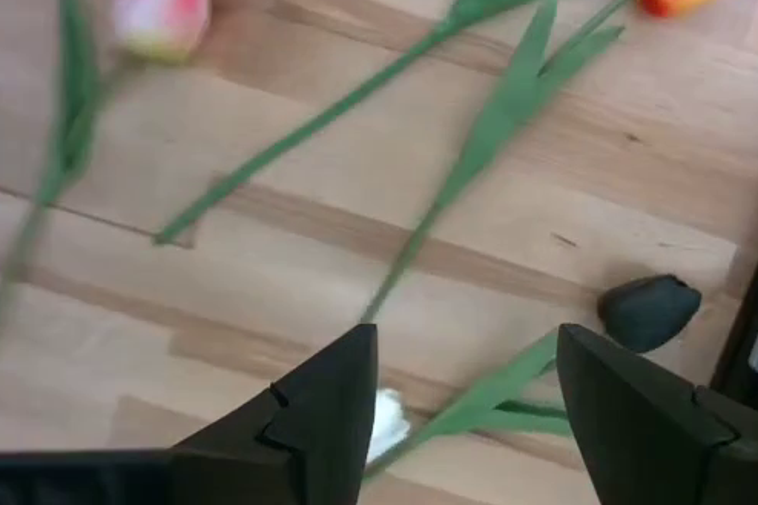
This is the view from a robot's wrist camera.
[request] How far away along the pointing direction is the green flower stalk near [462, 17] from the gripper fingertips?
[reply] ~17.3 cm.
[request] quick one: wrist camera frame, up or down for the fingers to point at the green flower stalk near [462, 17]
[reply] Up.
